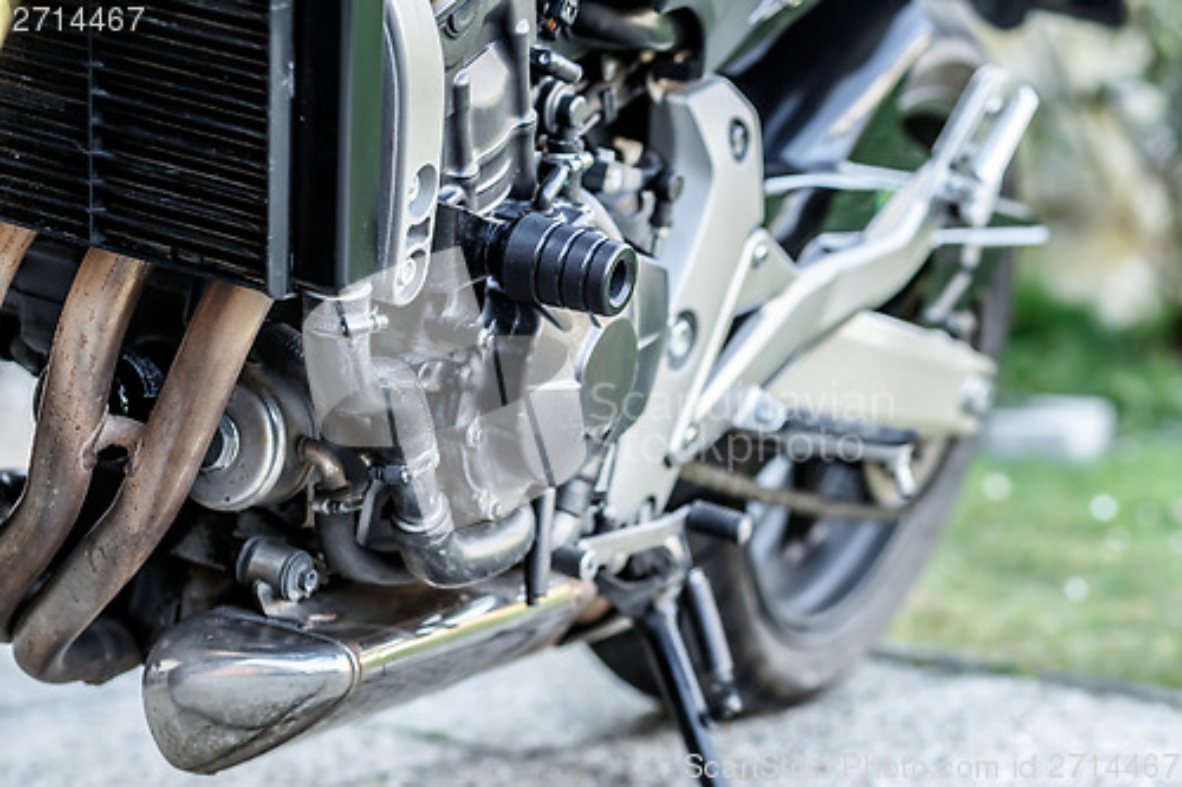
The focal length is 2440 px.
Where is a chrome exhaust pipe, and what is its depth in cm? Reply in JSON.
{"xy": [334, 662], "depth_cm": 160.1}
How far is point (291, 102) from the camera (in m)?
1.430
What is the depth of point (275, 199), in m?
1.435
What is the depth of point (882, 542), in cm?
240.2
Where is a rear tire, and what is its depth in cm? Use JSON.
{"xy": [849, 556], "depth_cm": 241.5}
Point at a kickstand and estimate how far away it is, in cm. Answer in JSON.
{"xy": [663, 608], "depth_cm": 193.0}
